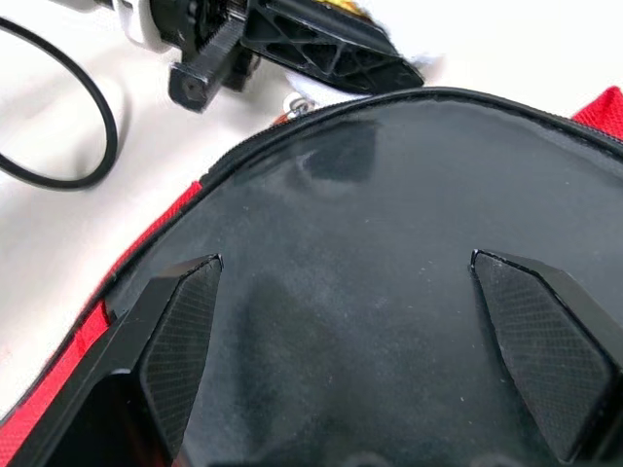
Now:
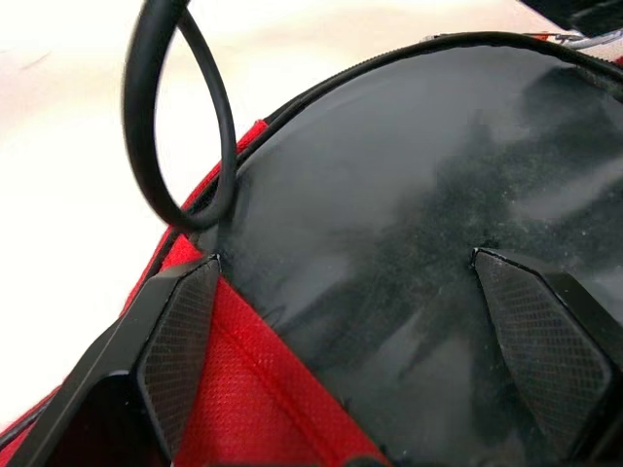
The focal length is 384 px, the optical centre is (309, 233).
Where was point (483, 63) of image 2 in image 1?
[423, 145]
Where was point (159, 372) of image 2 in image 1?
on the gripper
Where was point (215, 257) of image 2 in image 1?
on the gripper
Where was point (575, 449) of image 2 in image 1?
on the gripper
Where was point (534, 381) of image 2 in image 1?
on the gripper
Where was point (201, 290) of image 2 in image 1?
on the gripper
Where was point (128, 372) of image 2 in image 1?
on the gripper
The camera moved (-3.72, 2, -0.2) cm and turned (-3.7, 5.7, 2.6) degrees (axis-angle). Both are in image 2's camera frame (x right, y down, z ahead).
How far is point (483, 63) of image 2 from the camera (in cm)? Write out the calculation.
Match in image 1: (423, 145)
Lens distortion: small
Corrected for the turn = (423, 145) rotated by (3.7, -5.7, -2.6) degrees = (379, 117)
Shift in x = 379 - 483 = -104 px
Pixels from centre = 379 - 309 = 70 px
Depth = (focal length * move right - pixels from centre * move ahead) / shift = (384 * (-3.72) - 70 * (-0.2)) / (-104) = (-1428.48 - (-14)) / (-104) = -1414.48 / (-104) = 13.6 cm
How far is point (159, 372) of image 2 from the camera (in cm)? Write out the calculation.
Match in image 1: it moves with the camera, so can't triangulate
Estimated depth: about 6.4 cm
